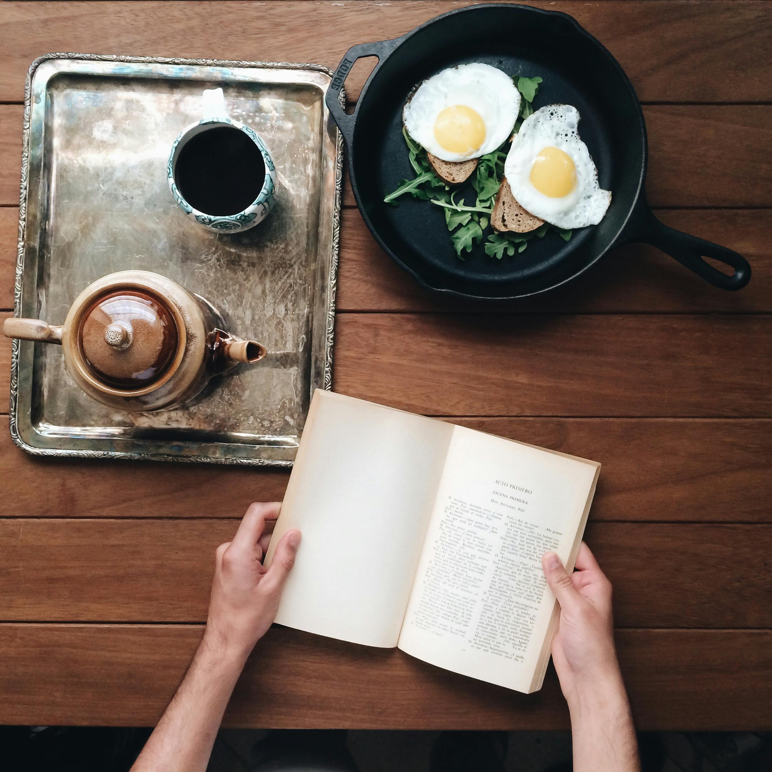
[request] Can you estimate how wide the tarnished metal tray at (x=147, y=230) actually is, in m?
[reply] I'd estimate 0.309 m.
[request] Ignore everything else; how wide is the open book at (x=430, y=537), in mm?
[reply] That'd be about 272 mm.
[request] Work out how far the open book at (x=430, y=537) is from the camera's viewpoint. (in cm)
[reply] It's 77.5 cm away.
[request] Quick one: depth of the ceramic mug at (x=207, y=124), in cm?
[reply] 71.1 cm or so.
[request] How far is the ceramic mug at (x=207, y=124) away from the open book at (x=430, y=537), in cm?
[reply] Roughly 42.9 cm in a straight line.
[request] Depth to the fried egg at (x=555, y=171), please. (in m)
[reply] Roughly 0.759 m from the viewpoint.
